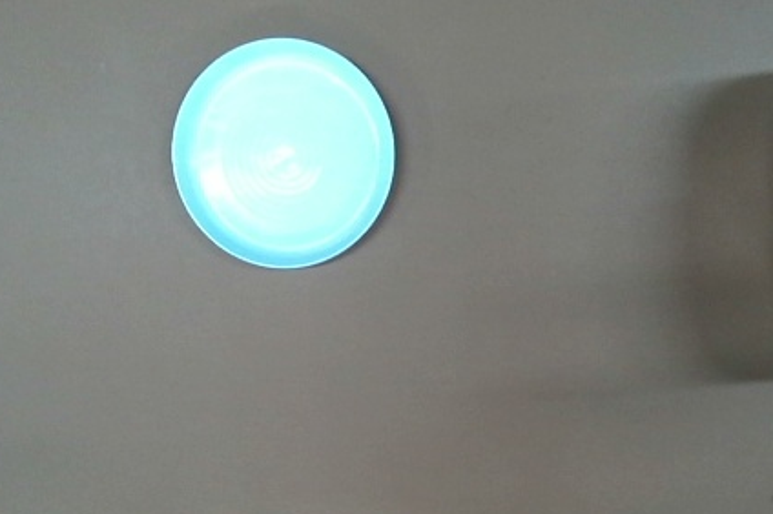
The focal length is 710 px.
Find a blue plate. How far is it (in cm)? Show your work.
Position in the image: (283, 139)
Opposite edges: (283, 39), (283, 267)
Size in pixels = 267 - 39 = 228 px
Real size ≈ 18.5 cm
Distance from the camera = focal length · real size / size in pixels = 710 · 18.5 / 228 = 57.6 cm
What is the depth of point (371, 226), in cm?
60.7
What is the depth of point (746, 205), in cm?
59.3
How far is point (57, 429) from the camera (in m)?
0.648
